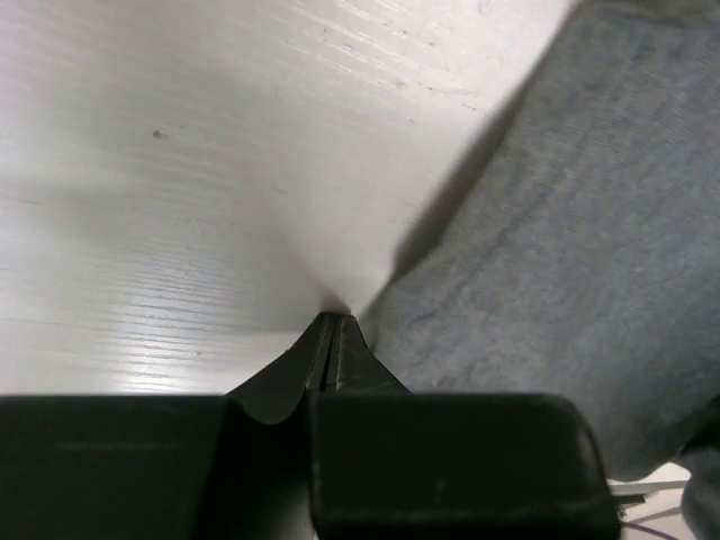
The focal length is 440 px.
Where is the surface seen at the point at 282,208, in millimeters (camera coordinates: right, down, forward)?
(-17, -16, 108)

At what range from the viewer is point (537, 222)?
0.387ft

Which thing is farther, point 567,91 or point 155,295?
point 155,295

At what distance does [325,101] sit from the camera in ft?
0.290

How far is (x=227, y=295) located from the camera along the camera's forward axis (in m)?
0.130

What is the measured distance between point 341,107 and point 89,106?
48 mm

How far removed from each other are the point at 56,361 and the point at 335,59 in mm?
130

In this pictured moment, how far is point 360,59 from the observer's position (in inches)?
3.26

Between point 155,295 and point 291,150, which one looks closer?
point 291,150

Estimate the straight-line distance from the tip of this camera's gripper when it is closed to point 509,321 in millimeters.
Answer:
59

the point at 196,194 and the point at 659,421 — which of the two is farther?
the point at 659,421

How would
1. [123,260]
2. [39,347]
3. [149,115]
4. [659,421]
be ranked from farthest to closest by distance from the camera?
1. [659,421]
2. [39,347]
3. [123,260]
4. [149,115]

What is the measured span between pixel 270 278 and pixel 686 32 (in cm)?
11.1

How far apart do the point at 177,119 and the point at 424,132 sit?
0.169 feet

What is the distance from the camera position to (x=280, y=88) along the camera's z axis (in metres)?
0.085

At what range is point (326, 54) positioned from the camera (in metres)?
0.081

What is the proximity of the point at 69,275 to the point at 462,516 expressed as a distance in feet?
0.389

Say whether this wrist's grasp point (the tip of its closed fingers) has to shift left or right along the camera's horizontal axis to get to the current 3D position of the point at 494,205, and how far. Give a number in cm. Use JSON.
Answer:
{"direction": "right", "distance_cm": 4.2}

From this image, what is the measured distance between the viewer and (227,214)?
107mm

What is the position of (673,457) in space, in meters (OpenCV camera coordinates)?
(0.193, 0.110, 0.261)

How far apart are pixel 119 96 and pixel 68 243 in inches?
1.72

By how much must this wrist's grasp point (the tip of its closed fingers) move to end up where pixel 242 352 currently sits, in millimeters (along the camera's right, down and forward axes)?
(-33, 11, 5)

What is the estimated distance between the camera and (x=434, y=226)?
12.1cm

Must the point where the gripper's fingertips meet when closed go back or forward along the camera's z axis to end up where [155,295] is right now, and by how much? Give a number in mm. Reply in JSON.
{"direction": "back", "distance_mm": 25}

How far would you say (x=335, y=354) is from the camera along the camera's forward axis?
0.104m

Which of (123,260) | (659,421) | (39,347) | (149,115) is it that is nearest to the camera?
(149,115)

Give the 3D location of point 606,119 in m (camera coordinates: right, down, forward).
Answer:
(0.057, -0.035, 0.098)
